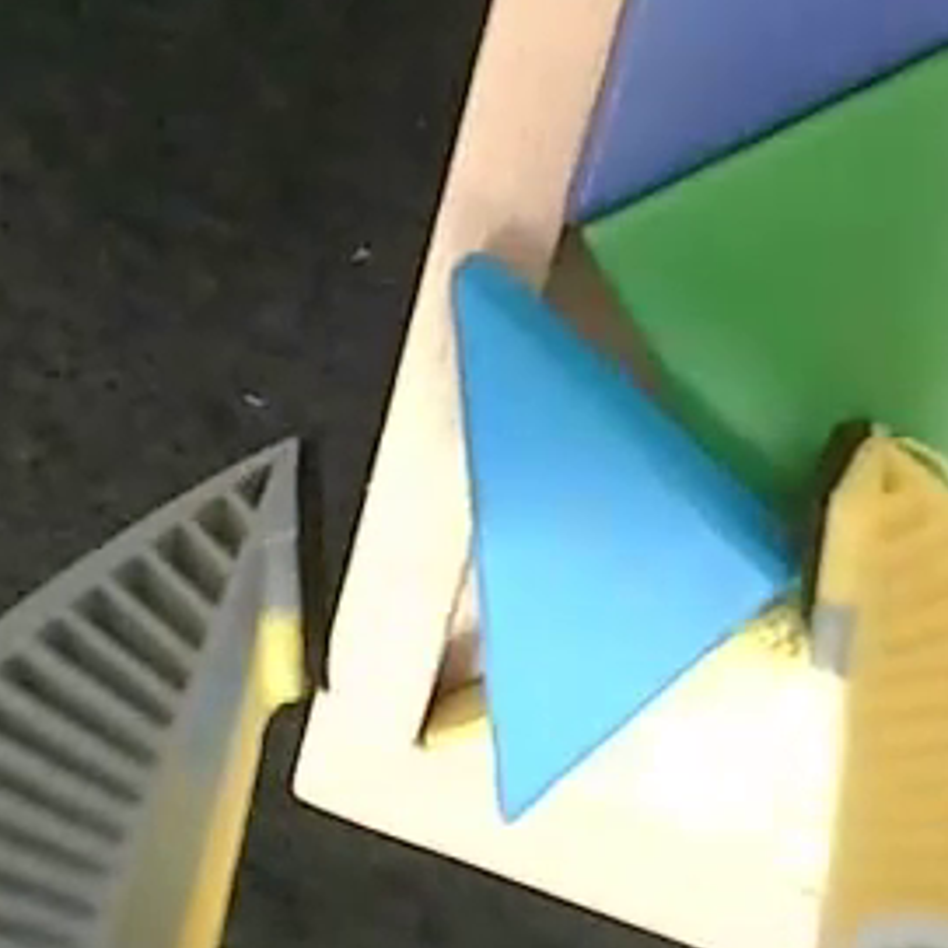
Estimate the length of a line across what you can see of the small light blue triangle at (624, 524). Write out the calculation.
Physical size ≈ 2.4 cm
Edges: (472, 539), (771, 510)
Size in pixels = sqrt((771 - 472)^2 + (539 - 510)^2) = 300 px
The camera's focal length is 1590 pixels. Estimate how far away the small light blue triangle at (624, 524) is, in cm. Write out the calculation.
Depth = focal length * physical size / size in pixels = 1590 * 2.4 / 300 = 12.7 cm
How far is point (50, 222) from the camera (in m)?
0.14
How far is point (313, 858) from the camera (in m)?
0.16
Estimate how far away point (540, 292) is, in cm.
13.0
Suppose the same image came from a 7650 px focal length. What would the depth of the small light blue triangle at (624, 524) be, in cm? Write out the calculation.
Depth = focal length * physical size / size in pixels = 7650 * 2.4 / 300 = 61.2 cm
